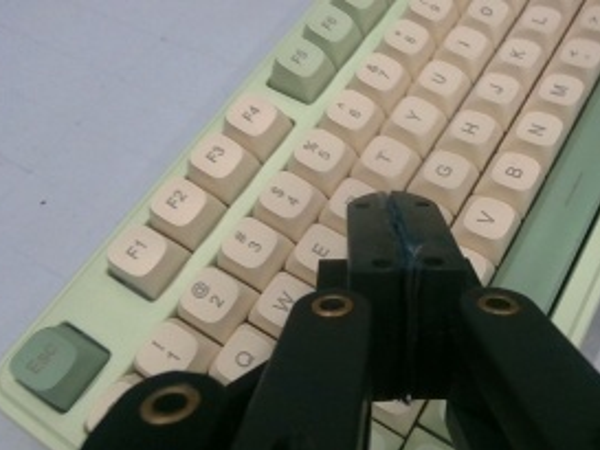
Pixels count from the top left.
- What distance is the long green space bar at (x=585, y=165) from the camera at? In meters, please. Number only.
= 0.15
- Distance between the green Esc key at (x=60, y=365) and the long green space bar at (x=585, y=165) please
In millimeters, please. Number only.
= 162
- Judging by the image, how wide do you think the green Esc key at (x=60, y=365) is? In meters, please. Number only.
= 0.02
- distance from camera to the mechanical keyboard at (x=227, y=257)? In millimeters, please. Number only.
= 138
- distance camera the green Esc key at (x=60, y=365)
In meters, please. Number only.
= 0.13
